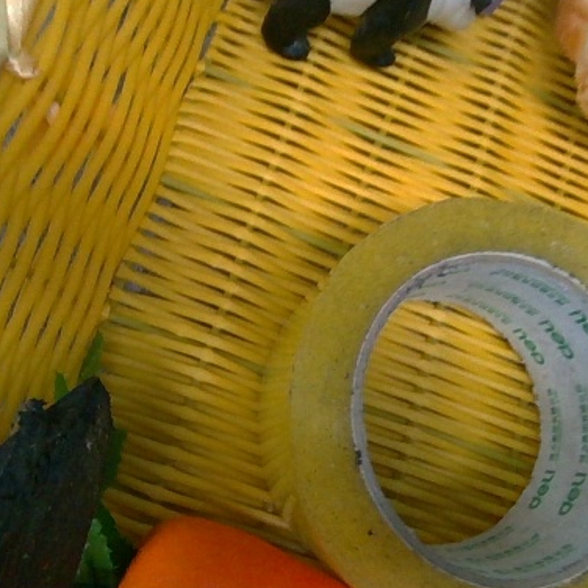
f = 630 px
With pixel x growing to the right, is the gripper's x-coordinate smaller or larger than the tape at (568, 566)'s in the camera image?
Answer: smaller
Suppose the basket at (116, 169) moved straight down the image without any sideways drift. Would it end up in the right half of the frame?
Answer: no
